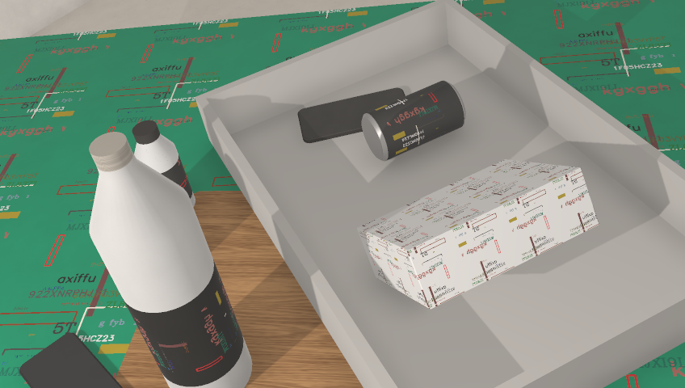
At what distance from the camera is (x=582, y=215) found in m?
0.79

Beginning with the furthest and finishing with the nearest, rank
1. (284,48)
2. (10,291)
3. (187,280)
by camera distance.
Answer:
(284,48) > (10,291) > (187,280)

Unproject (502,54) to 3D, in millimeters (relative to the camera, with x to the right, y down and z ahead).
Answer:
(215, -187, 1072)

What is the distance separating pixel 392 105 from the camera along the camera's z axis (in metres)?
1.01

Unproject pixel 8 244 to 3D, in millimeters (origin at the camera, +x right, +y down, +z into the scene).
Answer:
(-431, 65, 1033)

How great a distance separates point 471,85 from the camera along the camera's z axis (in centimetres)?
112.7

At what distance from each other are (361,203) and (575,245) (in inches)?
10.20

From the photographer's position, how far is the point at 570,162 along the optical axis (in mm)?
981

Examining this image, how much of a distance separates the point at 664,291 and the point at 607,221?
0.364 feet

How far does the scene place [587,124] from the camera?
0.95 metres

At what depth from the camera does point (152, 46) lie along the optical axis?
1346 mm

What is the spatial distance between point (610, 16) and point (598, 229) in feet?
1.48

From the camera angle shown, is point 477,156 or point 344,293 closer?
point 344,293

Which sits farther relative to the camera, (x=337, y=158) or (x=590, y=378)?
(x=337, y=158)

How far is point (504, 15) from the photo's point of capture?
1.25 m

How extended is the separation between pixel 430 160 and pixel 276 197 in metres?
0.20

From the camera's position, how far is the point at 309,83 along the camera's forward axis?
44.82 inches

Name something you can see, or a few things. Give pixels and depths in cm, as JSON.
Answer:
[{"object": "can", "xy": [413, 120], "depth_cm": 100.1}, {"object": "bottle", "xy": [165, 271], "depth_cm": 67.0}]
